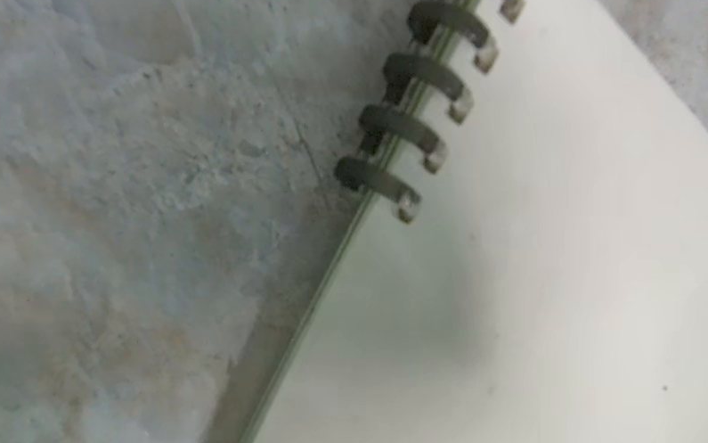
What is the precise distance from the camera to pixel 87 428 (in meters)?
0.096

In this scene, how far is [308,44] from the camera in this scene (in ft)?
0.345

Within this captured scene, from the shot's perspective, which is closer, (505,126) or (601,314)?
(505,126)

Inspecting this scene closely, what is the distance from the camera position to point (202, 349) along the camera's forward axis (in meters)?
0.104

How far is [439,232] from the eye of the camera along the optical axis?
0.404 feet

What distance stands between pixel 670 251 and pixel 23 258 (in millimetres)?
151

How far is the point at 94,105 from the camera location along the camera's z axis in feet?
0.292

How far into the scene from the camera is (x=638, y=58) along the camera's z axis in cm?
14.7

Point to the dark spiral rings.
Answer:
(426, 79)

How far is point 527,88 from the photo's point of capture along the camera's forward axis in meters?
0.130

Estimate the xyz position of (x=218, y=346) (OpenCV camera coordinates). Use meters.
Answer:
(-0.025, 0.021, 0.105)

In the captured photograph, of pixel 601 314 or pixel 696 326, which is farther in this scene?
pixel 696 326

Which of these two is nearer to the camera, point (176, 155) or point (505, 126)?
point (176, 155)

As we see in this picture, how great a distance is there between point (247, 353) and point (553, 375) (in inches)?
3.02

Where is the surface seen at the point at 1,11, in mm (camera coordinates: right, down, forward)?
(-50, -28, 81)

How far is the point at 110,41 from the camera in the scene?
8.9 centimetres

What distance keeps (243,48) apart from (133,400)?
5.9 centimetres

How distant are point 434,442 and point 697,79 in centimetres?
10.9
